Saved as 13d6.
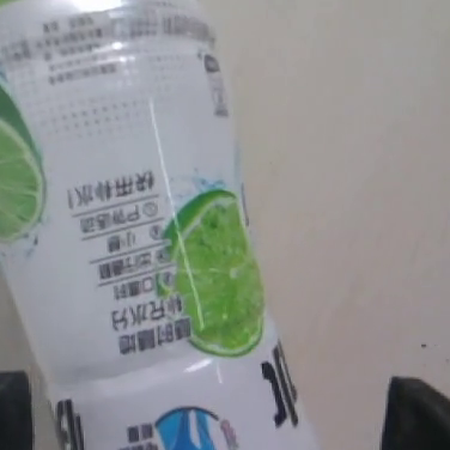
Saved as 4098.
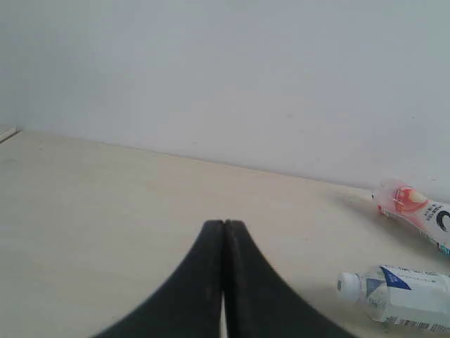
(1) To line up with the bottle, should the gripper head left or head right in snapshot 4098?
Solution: Right
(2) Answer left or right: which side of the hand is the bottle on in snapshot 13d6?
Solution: Left
